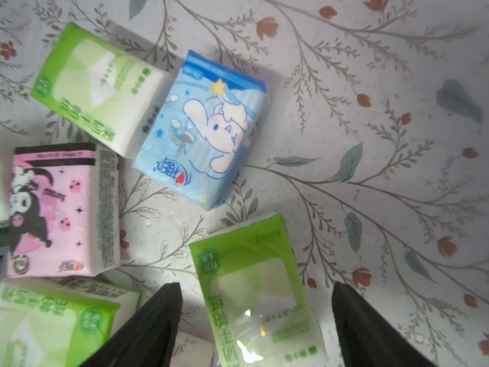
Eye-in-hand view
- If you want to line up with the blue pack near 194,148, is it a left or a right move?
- left
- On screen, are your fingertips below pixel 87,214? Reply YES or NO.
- YES
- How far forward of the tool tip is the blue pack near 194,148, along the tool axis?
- 1.9 inches
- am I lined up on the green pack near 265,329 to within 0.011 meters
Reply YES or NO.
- NO
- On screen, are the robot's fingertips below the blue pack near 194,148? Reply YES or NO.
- YES
